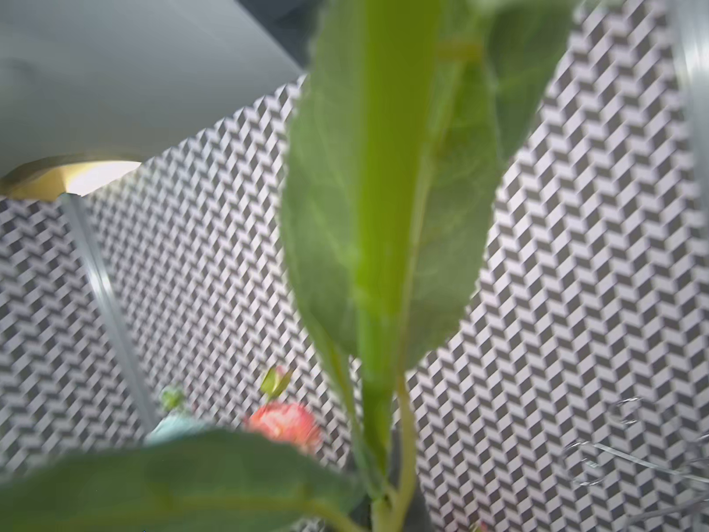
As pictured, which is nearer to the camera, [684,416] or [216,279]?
[684,416]

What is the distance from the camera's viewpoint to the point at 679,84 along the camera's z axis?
1.372 feet

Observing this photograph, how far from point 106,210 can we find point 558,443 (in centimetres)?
107.8

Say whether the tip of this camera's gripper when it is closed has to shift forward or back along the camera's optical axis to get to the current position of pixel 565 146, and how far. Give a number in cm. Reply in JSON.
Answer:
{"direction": "forward", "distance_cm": 37.3}

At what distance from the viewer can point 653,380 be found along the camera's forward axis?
1.526 ft

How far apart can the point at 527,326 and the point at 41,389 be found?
978 mm

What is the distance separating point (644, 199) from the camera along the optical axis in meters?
0.445

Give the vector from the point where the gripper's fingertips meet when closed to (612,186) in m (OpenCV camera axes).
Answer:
(0.387, -0.163, 0.361)

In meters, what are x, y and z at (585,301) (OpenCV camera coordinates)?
(0.371, 0.053, 0.483)

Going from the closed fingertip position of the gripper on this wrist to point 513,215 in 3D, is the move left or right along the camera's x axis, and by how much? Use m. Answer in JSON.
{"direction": "right", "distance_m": 0.264}

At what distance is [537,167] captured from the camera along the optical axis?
48.1cm

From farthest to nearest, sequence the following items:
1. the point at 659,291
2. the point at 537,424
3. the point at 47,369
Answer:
the point at 47,369
the point at 537,424
the point at 659,291

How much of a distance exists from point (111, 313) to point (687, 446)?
118.3 cm

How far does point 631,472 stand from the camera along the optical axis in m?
0.489

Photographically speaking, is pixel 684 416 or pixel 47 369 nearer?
pixel 684 416

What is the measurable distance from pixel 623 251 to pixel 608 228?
0.039m

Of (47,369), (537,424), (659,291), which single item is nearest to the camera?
(659,291)

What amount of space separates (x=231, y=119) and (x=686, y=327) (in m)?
0.835

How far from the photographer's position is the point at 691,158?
425mm

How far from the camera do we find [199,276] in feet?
2.209

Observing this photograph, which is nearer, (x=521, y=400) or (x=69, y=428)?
(x=521, y=400)

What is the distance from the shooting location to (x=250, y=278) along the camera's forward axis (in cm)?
63.5

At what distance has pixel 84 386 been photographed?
67.8cm

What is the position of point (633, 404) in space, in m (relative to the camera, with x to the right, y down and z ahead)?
(0.446, 0.207, 0.477)

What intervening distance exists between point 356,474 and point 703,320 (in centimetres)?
62.5

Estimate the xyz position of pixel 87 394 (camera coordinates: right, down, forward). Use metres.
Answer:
(-0.625, 0.280, 0.678)

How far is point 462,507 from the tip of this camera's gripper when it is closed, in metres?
0.665
